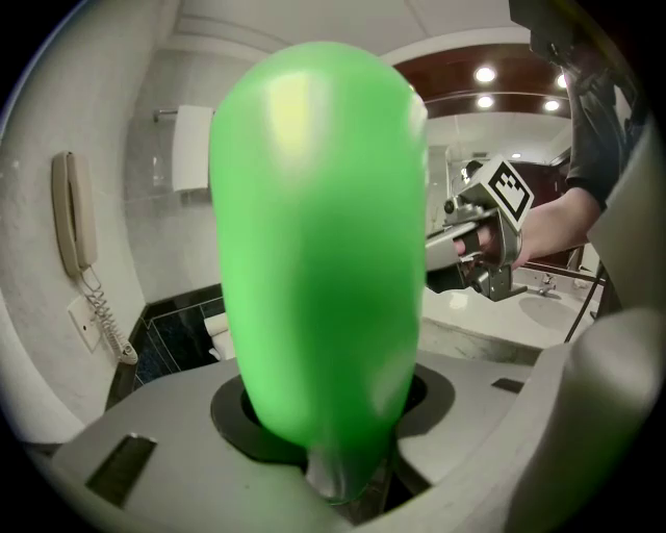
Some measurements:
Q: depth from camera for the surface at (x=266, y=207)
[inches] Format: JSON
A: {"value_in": 1.4}
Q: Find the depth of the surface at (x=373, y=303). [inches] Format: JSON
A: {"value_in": 1.7}
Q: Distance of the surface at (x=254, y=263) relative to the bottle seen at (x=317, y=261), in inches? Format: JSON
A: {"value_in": 0.7}
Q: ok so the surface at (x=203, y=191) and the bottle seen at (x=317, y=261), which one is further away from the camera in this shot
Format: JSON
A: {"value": "surface at (x=203, y=191)"}
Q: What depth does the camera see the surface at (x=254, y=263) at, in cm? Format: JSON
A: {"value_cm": 3.9}
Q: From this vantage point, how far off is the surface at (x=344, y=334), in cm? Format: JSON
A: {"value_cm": 4.1}
